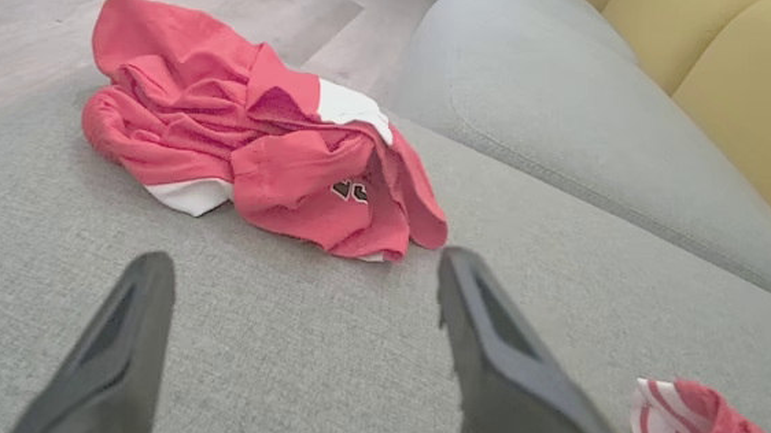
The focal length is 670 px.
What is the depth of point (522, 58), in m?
1.035
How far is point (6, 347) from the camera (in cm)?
23.4
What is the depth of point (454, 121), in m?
0.780
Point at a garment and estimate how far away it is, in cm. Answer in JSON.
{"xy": [224, 126], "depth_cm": 33.7}
